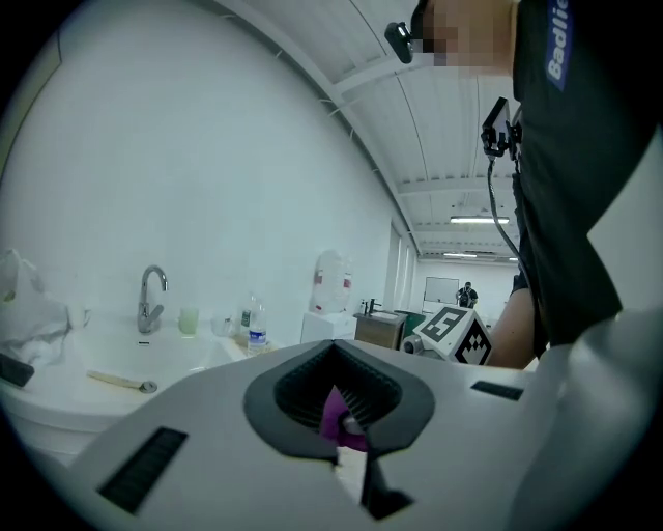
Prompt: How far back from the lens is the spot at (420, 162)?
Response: 200.5 cm

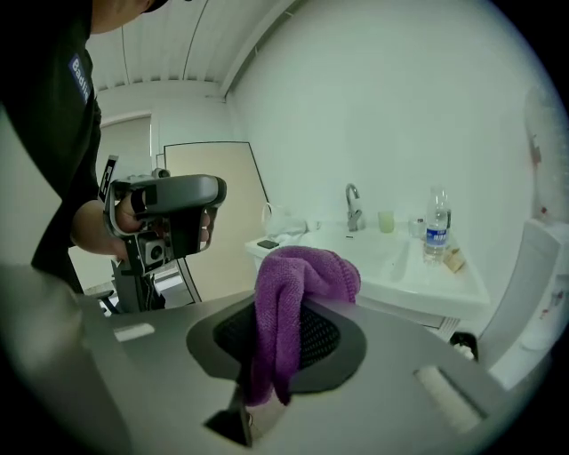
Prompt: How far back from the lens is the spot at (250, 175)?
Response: 138.3 cm

